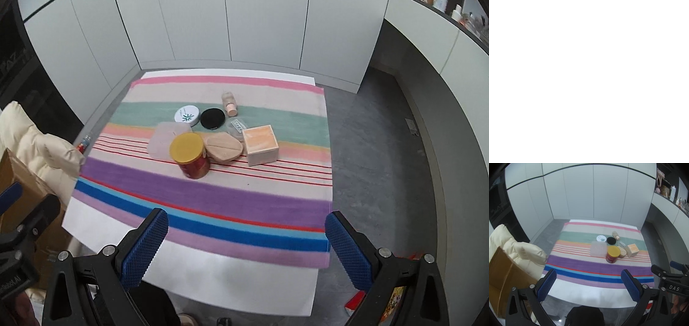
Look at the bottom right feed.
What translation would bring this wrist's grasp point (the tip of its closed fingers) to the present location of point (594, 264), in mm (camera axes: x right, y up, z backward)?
(26, -39, -212)

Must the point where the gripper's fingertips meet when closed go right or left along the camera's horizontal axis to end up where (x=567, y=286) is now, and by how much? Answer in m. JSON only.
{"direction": "left", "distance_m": 0.087}

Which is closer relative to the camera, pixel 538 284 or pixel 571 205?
pixel 538 284

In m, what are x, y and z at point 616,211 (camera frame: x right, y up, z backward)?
(0.449, 0.582, -1.066)

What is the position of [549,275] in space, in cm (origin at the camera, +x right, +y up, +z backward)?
(-5.0, -3.5, -8.3)

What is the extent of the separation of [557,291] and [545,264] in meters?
0.155

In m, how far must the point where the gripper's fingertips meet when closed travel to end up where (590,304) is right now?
0.208

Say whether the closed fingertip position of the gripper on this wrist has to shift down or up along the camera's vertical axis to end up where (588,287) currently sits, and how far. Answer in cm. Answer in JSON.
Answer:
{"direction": "down", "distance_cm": 12.4}

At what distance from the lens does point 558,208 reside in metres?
1.276

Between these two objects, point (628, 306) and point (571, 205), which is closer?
point (628, 306)

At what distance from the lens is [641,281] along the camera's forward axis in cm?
26.9

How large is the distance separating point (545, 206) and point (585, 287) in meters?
1.511

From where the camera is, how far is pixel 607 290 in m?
0.265

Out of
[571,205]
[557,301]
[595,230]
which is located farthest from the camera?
[571,205]

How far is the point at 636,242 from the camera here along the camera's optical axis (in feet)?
1.363

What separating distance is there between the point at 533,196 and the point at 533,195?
0.021m

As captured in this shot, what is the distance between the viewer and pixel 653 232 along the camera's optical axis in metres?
1.185

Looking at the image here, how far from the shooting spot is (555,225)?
134.6cm

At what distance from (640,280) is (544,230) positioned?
153.2cm

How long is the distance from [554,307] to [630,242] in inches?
34.64

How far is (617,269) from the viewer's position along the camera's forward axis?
0.319m

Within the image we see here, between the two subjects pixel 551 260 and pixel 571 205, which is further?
pixel 571 205

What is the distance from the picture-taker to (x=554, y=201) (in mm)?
1158

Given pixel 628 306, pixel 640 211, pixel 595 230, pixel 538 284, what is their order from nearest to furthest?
pixel 538 284, pixel 628 306, pixel 595 230, pixel 640 211

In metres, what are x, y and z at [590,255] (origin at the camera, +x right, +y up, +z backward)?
(0.009, -0.039, -0.371)

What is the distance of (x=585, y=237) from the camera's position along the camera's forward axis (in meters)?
0.452

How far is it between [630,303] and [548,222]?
5.600 feet
